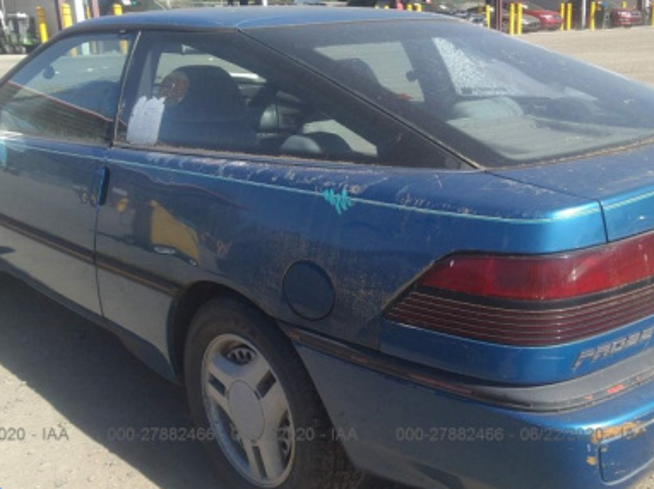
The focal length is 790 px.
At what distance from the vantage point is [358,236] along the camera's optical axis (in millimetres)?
2048

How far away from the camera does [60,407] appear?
341 centimetres

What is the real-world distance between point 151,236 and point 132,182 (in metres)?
0.24

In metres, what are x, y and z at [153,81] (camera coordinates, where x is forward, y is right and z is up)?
(3.05, -0.65, 0.62)

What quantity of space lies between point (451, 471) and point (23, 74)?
2.98 metres

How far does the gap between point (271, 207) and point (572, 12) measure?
38524mm

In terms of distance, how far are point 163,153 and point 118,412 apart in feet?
3.89

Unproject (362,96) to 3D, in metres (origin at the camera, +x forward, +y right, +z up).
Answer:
(2.33, 0.10, 0.44)

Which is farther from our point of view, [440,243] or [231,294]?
[231,294]

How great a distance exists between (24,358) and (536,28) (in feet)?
112

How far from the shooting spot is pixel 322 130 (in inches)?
93.9

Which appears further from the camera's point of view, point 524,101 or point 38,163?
point 38,163

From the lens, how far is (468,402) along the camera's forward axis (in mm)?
1890

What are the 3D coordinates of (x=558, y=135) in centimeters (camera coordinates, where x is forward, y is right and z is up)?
(240, 72, 34)

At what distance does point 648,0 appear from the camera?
3940cm

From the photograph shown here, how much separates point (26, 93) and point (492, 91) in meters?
2.27

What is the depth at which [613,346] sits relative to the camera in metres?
1.92

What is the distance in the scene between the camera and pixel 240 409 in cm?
259

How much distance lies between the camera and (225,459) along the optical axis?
2.75 meters

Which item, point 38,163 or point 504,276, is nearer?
point 504,276

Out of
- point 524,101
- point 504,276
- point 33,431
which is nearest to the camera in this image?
point 504,276

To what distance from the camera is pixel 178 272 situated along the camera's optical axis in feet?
8.62

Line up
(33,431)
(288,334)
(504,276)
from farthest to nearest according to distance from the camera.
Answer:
1. (33,431)
2. (288,334)
3. (504,276)
